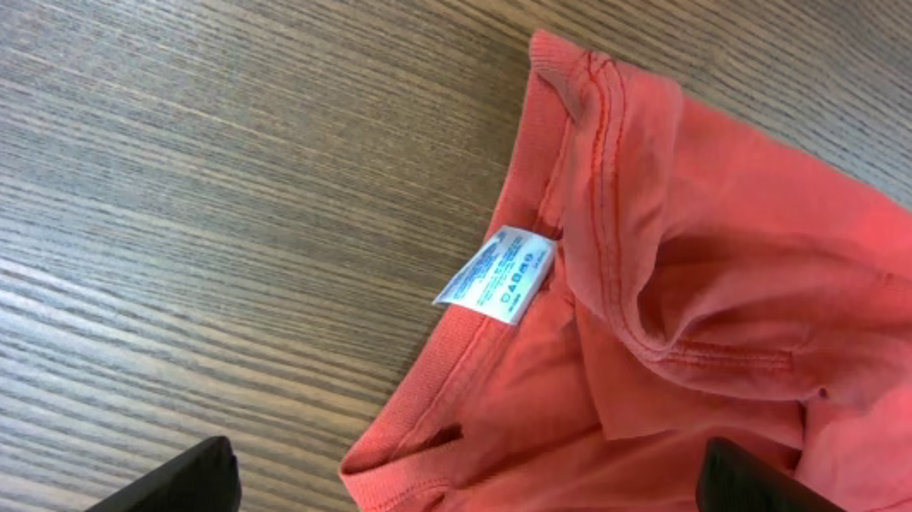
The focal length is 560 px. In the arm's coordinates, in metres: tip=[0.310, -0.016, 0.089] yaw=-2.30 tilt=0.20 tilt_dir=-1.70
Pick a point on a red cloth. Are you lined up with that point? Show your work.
Red cloth: pixel (760, 311)
Spot straight below the gripper: (421, 264)
Error right in the image ≈ 0.118 m
Error up in the image ≈ -0.017 m
Image right, in the arm's axes = (cos(yaw), sin(yaw)) = (cos(-2.30), sin(-2.30)) = (-0.666, -0.746)
Image up, in the arm's axes = (-sin(yaw), cos(yaw)) = (0.746, -0.666)
Move = error right * image right + error up * image up = 0.118 * (-0.666, -0.746) + (-0.017) * (0.746, -0.666) = (-0.091, -0.077) m
Goal = tip + move = (0.310, -0.016) + (-0.091, -0.077) = (0.219, -0.093) m
Length of the move = sqrt((-0.091)^2 + (-0.077)^2) = 0.119 m
Lined up (within 0.02 m)? 0.119 >= 0.02, so no
